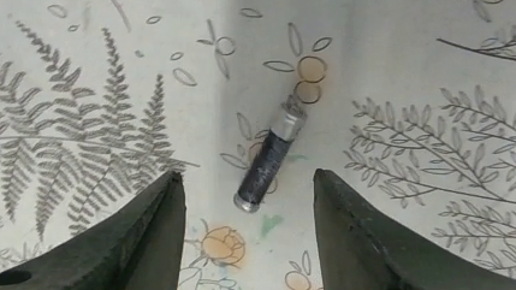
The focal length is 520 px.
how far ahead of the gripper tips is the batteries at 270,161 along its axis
24 mm

